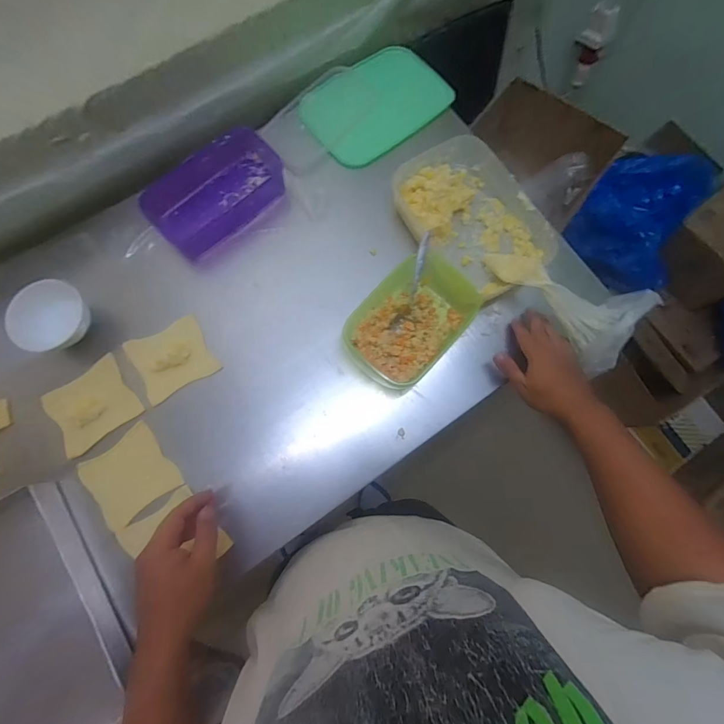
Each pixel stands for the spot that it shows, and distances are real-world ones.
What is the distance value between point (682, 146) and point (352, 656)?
1863 millimetres

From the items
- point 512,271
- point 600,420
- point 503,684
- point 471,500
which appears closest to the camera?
point 503,684

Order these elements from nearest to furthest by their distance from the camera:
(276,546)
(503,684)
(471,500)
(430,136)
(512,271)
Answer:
(503,684)
(276,546)
(512,271)
(430,136)
(471,500)

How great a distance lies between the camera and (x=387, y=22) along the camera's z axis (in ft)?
2.101

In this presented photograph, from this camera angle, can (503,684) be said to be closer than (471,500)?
Yes

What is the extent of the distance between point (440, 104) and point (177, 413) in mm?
687

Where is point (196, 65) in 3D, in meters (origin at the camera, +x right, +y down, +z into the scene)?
(-0.239, -0.428, 0.515)

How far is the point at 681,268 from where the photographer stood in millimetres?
1144

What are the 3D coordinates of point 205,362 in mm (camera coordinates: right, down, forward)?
(-236, 0, 540)

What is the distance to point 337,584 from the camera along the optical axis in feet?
1.183

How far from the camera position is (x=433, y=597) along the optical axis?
286 millimetres

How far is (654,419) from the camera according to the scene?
940 mm

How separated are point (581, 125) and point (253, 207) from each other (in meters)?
0.730

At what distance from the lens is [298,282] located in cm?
57.7

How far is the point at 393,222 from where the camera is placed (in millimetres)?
600

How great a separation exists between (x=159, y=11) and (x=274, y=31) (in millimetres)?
156

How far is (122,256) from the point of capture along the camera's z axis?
22.59 inches

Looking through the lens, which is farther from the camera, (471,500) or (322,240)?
(471,500)

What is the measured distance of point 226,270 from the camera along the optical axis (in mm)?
576

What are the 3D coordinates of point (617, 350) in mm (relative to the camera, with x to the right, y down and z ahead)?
(346, -16, 489)

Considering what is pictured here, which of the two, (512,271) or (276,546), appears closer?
(276,546)

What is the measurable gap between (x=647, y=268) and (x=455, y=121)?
2.729 ft

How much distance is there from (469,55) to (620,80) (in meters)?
1.144
